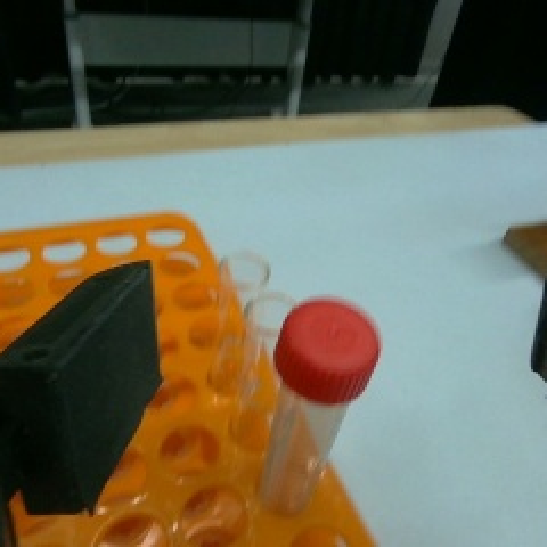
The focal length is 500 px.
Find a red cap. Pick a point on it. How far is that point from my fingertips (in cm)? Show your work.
Where the fingertips would meet: pixel (346, 303), depth ≈ 11.2 cm
Red cap: pixel (329, 347), depth ≈ 9.5 cm
Forward = object depth − fingertip depth = 9.5 − 11.2 = -1.7 cm
Right of the fingertips ≈ -0.5 cm
Down from the fingertips ≈ 0.8 cm
Distance = √(forward² + right² + down²) = √((-1.7)² + (-0.5)² + 0.8²) = 1.9 cm
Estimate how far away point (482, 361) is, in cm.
27.2
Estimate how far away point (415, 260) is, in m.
0.337
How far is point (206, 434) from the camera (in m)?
0.160
